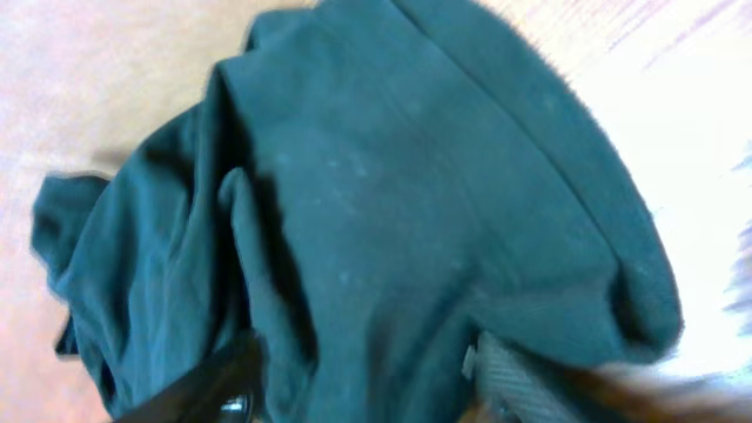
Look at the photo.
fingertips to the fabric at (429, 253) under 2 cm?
nope
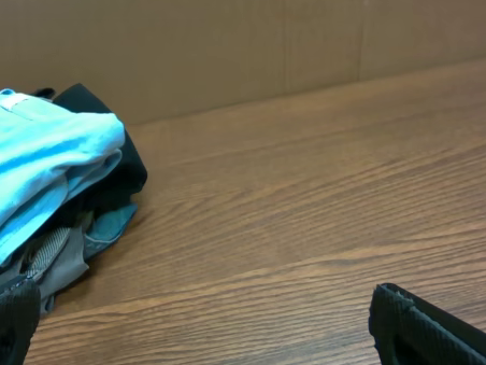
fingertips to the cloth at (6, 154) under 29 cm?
yep
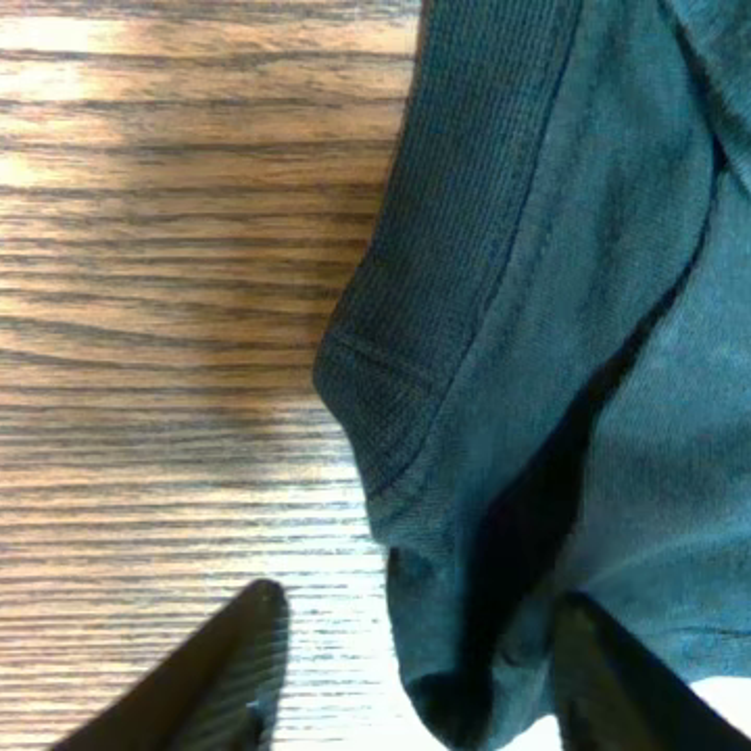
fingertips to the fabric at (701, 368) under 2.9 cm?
nope
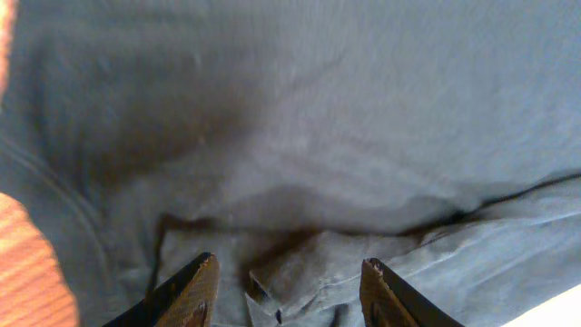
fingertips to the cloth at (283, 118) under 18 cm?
yep
